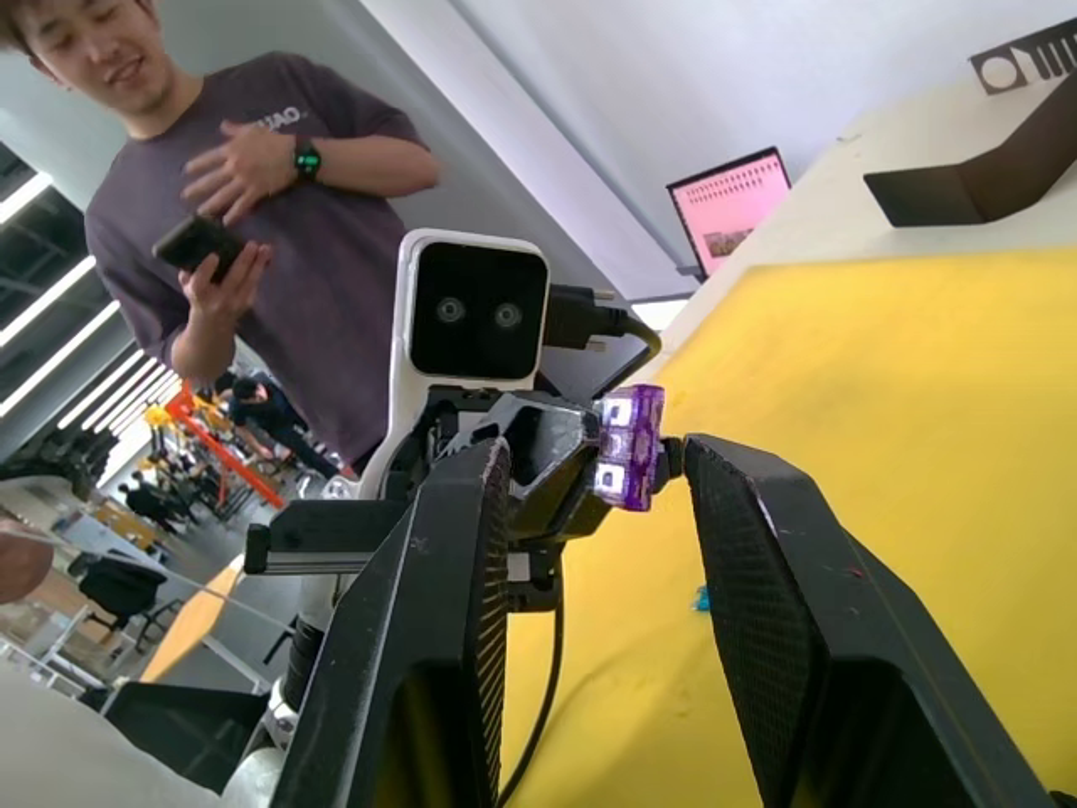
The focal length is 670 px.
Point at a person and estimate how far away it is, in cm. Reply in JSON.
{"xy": [271, 221], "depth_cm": 93.3}
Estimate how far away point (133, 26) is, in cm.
84.6
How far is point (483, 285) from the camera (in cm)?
20.0
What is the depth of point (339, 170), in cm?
94.2
